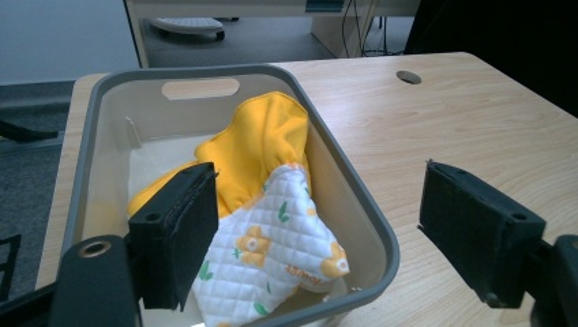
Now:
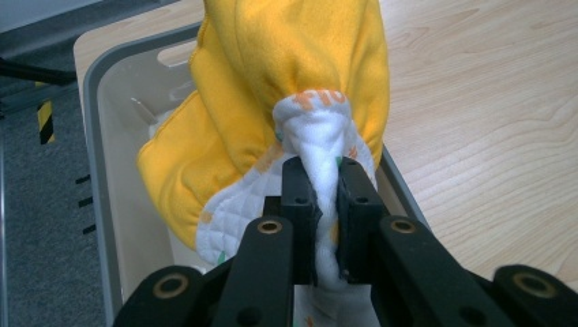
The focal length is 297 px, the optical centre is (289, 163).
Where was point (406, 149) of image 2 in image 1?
hidden
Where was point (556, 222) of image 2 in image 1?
hidden
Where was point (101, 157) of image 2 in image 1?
[92, 142]
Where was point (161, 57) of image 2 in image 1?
[165, 89]
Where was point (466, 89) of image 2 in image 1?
[413, 162]
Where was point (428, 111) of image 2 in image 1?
[383, 173]
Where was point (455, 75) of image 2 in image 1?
[404, 151]
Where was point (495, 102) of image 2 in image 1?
hidden
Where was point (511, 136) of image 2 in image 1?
hidden
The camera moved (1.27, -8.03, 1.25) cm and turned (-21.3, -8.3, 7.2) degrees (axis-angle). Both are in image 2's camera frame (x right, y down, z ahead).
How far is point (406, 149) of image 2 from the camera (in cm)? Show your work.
Same point in image 1: hidden, so can't triangulate
Depth by eye ≈ 29.4 cm
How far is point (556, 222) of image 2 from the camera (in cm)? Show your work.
Same point in image 1: hidden, so can't triangulate
Depth by eye ≈ 25.8 cm
